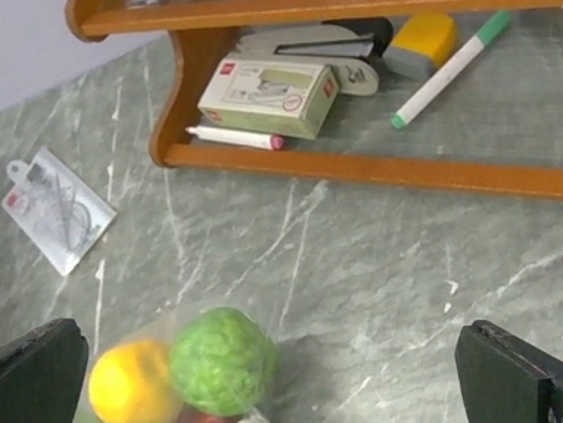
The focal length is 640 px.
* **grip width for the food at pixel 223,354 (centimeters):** 6.8
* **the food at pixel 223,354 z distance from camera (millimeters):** 418
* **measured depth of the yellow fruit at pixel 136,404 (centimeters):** 43.9
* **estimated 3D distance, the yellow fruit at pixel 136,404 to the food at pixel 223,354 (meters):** 0.076
